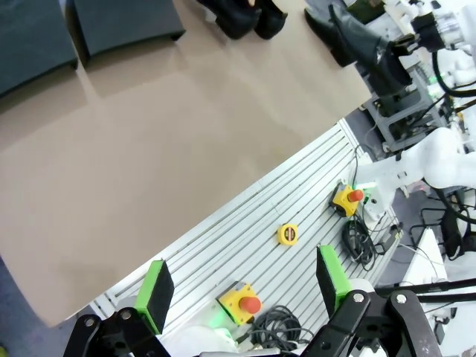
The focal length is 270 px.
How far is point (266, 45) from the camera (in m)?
0.71
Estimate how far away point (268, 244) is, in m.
0.72
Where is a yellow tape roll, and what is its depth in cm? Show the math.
Pixel: (288, 234)
Opposite edges: (287, 223), (287, 245)
Apparent span = 245 − 223 = 22 px
Actual span ≈ 6.2 cm
Depth = focal length × actual span ÷ apparent span = 270 × 6.2 ÷ 22 = 76.1 cm
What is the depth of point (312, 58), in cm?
80.5
